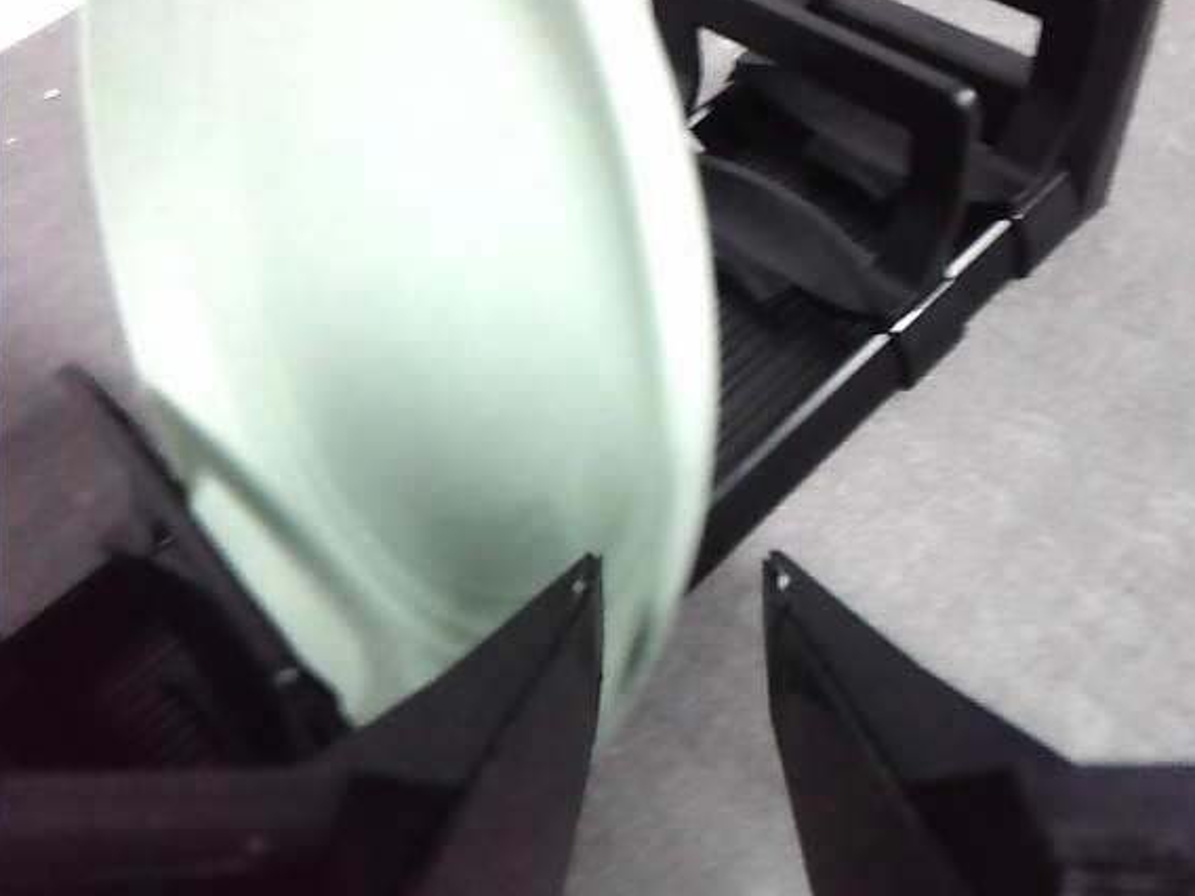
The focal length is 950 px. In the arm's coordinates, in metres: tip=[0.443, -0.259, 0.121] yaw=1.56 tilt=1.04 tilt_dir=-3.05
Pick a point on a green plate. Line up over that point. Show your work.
Green plate: pixel (396, 289)
Going straight down, the gripper lands at: (685, 593)
Error right in the image ~ -0.060 m
Error up in the image ~ 0.076 m
Image right, in the arm's axes = (cos(yaw), sin(yaw)) = (cos(1.56), sin(1.56)) = (0.011, 1.000)
Image up, in the arm's axes = (-sin(yaw), cos(yaw)) = (-1.000, 0.011)
Move = error right * image right + error up * image up = -0.060 * (0.011, 1.000) + 0.076 * (-1.000, 0.011) = (-0.077, -0.059) m
Goal = tip + move = (0.443, -0.259) + (-0.077, -0.059) = (0.366, -0.318) m
Distance to move = sqrt((-0.077)**2 + (-0.059)**2) = 0.097 m
Lined up before moving (within 0.02 m)? 0.097 >= 0.02, so no
